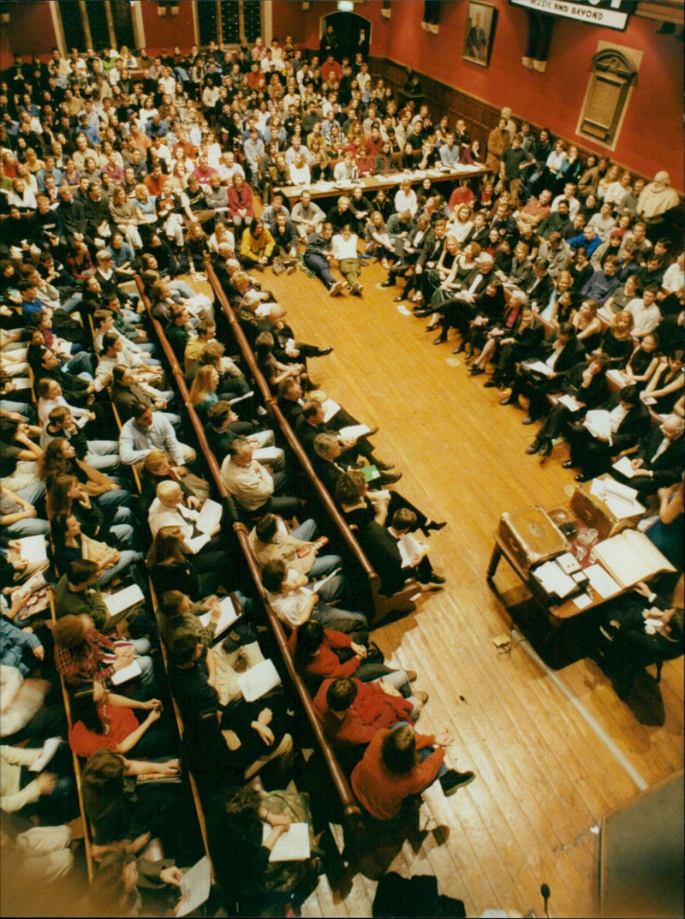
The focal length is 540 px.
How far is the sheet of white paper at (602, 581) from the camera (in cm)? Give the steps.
Edges: (587, 566), (614, 596)
Actual size ≈ 24.1 cm
Size in pixels = √((614 − 587)² + (596 − 566)²) = 40 px
Distance from the camera = focal length × actual size / size in pixels = 540 × 24.1 / 40 = 325.4 cm
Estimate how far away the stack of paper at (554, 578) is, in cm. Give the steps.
Edges: (538, 566), (569, 598)
Actual size ≈ 26.7 cm
Size in pixels = √((569 − 538)² + (598 − 566)²) = 45 px
Distance from the camera = focal length × actual size / size in pixels = 540 × 26.7 / 45 = 320.4 cm
